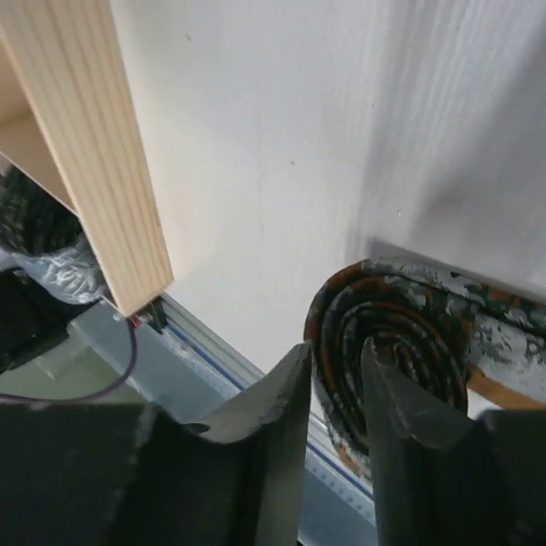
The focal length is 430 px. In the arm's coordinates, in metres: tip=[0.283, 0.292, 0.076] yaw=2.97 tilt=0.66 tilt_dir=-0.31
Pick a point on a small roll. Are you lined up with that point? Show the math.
Small roll: at (397, 324)
Where the gripper would land if it went straight down: (404, 256)
Gap right in the image ≈ 0.009 m
Gap up in the image ≈ -0.022 m
Image right, in the arm's axes = (cos(yaw), sin(yaw)) = (cos(2.97), sin(2.97)) = (-0.985, 0.171)
Image up, in the arm's axes = (-sin(yaw), cos(yaw)) = (-0.171, -0.985)
Move = gap right × image right + gap up × image up = 0.009 × (-0.985, 0.171) + (-0.022) × (-0.171, -0.985) = (-0.005, 0.023) m
New position = tip + move = (0.283, 0.292) + (-0.005, 0.023) = (0.278, 0.315) m
Length of the move = √((-0.005)² + 0.023²) = 0.024 m
Lined up (within 0.02 m)? 0.024 ≥ 0.02, so no
